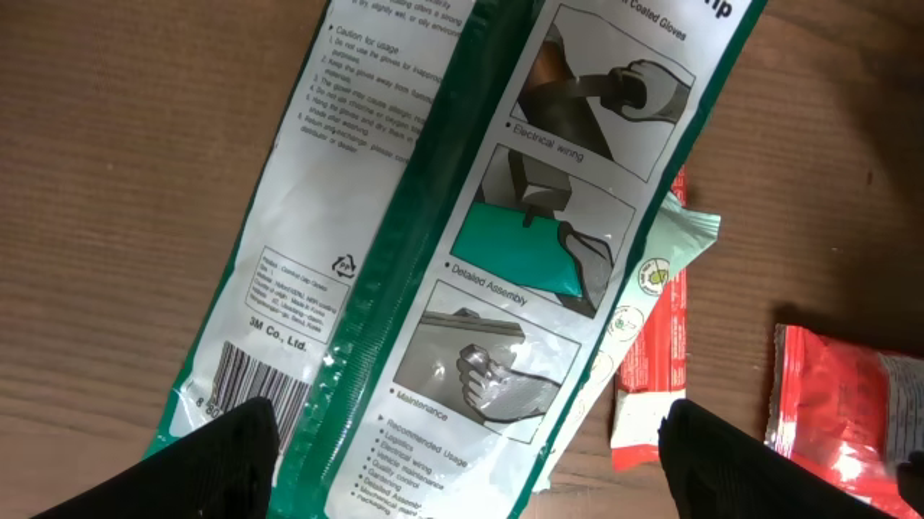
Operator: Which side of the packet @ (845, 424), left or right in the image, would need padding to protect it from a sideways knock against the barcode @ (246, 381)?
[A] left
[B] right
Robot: A
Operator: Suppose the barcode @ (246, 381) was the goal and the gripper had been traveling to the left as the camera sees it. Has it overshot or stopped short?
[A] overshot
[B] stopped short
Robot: B
